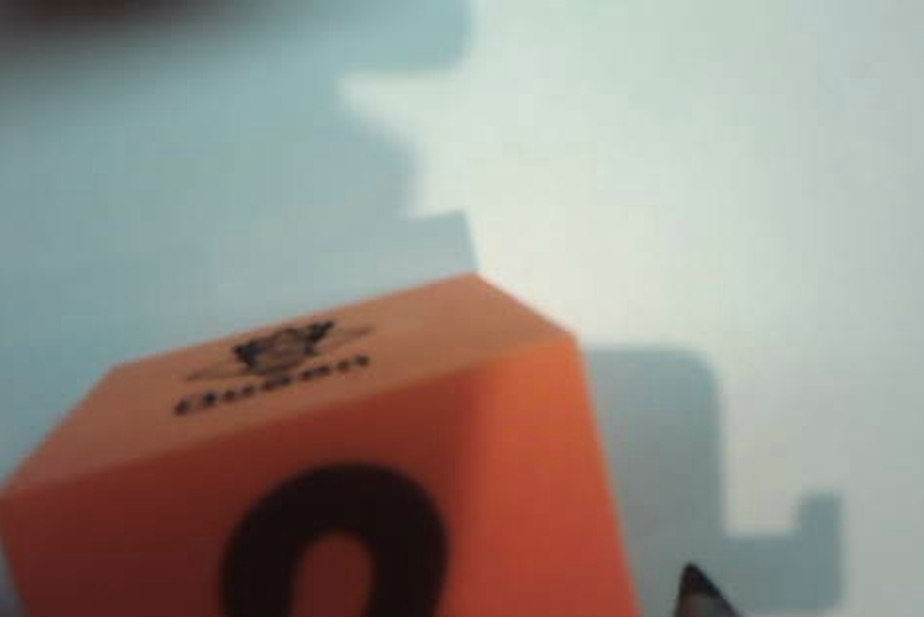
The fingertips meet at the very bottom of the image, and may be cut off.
Lateral shift needed to align the end effector with the orange block at (345, 507)? No need to be exact.
left: 2 mm

Identify whether the end effector should move up or down in the wrist image to point at the orange block at (345, 507).
up

